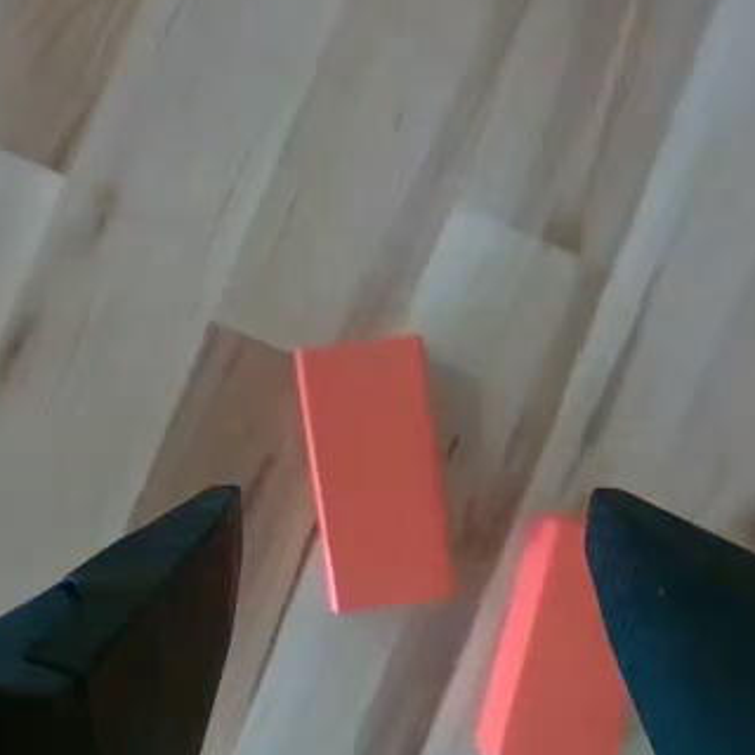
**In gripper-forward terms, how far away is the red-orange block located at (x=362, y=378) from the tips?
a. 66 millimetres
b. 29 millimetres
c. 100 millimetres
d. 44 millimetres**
a.

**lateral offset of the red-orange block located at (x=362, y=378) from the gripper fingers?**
10 millimetres left

